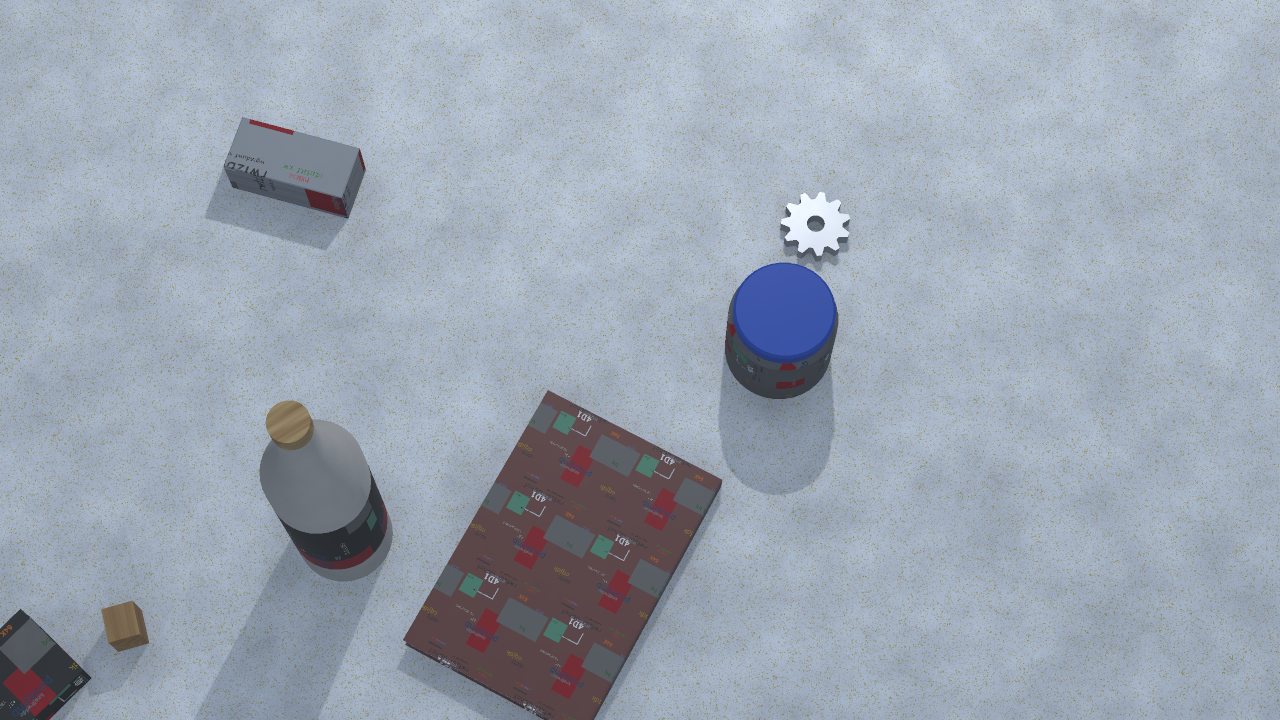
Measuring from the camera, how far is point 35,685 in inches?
66.75

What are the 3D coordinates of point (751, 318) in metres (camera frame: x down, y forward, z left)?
(-0.032, 1.722, -0.087)

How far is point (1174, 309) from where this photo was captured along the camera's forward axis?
1.828 m

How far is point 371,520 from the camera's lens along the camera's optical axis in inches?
65.31

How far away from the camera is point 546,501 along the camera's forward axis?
5.760 feet

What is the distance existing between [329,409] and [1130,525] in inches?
25.67

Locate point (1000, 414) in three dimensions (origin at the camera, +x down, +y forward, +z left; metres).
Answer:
(0.044, 1.799, -0.293)

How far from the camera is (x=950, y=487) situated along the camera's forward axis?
1.779 meters

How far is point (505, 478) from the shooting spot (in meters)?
1.762

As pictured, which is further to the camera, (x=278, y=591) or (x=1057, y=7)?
(x=1057, y=7)

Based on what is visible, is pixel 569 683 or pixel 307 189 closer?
pixel 569 683

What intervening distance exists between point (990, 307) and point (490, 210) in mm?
424

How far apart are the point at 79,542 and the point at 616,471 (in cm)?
43.2

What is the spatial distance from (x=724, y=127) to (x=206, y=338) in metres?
0.469

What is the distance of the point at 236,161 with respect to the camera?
71.81 inches

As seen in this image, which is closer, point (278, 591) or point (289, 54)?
point (278, 591)

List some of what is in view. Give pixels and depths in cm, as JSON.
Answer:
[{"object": "block", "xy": [125, 626], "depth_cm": 170.7}, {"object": "box", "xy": [295, 167], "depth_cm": 182.2}]

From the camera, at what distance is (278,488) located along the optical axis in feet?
5.128
